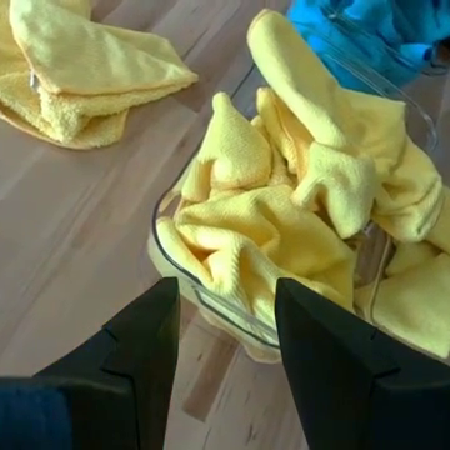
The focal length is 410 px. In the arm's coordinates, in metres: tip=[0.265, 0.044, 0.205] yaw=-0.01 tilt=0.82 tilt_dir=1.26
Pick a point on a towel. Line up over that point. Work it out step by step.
Towel: pixel (313, 170)
Going straight down, the gripper lands at: (124, 370)
Gap right in the image ~ 0.092 m
Gap up in the image ~ 0.109 m
Image right, in the arm's axes = (cos(yaw), sin(yaw)) = (cos(-0.01), sin(-0.01)) = (1.000, -0.010)
Image up, in the arm's axes = (-sin(yaw), cos(yaw)) = (0.010, 1.000)
Move = gap right * image right + gap up * image up = 0.092 * (1.000, -0.010) + 0.109 * (0.010, 1.000) = (0.093, 0.108) m
New position = tip + move = (0.265, 0.044) + (0.093, 0.108) = (0.358, 0.152) m
Length of the move = sqrt(0.093**2 + 0.108**2) = 0.143 m
Lined up before moving (within 0.02 m)? 0.143 >= 0.02, so no
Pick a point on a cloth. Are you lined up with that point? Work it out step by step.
Cloth: pixel (105, 68)
Going straight down, the gripper lands at: (124, 370)
Gap right in the image ~ -0.039 m
Gap up in the image ~ 0.259 m
Image right, in the arm's axes = (cos(yaw), sin(yaw)) = (cos(-0.01), sin(-0.01)) = (1.000, -0.010)
Image up, in the arm's axes = (-sin(yaw), cos(yaw)) = (0.010, 1.000)
Move = gap right * image right + gap up * image up = -0.039 * (1.000, -0.010) + 0.259 * (0.010, 1.000) = (-0.036, 0.259) m
New position = tip + move = (0.265, 0.044) + (-0.036, 0.259) = (0.229, 0.303) m
Length of the move = sqrt((-0.036)**2 + 0.259**2) = 0.261 m
Lined up (within 0.02 m)? 0.261 >= 0.02, so no
